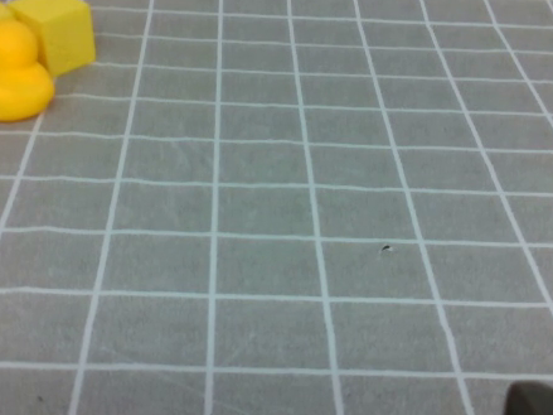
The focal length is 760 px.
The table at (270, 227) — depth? 36.7 cm
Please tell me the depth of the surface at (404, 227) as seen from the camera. 37.8 cm
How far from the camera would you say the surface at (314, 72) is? 48.5 cm
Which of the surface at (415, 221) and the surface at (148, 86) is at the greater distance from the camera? The surface at (148, 86)
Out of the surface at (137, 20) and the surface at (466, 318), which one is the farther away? The surface at (137, 20)
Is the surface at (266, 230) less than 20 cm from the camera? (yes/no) No
